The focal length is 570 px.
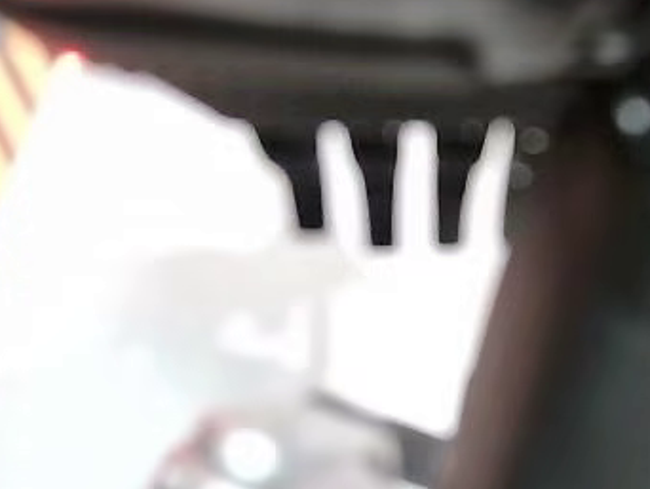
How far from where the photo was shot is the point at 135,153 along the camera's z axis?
594mm

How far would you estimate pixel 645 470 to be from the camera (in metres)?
0.07

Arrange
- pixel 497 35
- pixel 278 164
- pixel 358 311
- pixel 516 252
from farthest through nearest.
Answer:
pixel 358 311
pixel 278 164
pixel 516 252
pixel 497 35

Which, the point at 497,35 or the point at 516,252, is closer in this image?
the point at 497,35

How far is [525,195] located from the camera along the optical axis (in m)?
0.07

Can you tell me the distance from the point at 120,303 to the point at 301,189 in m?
0.46

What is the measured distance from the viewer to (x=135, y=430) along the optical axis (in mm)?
527

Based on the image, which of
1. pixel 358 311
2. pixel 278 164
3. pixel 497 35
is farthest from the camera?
pixel 358 311

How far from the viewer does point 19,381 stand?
1.805 feet

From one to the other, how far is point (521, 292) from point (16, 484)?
0.57 metres

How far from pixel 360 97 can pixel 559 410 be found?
0.04 meters

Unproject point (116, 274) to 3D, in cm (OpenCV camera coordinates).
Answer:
(-18.5, 3.0, 56.5)

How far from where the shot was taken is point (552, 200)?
6.5cm

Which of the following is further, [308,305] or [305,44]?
[308,305]

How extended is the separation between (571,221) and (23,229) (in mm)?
603

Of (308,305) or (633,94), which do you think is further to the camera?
(308,305)

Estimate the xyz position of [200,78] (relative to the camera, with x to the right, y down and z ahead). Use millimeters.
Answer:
(-13, -18, 68)

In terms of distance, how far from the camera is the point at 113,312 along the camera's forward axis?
0.56 m

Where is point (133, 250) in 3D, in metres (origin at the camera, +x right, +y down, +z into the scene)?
(-0.171, 0.008, 0.569)

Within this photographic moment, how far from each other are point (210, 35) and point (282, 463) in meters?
0.29

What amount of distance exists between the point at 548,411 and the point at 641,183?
1.21 inches

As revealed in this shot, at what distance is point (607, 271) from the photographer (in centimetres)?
5.7

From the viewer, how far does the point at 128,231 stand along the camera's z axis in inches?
22.61
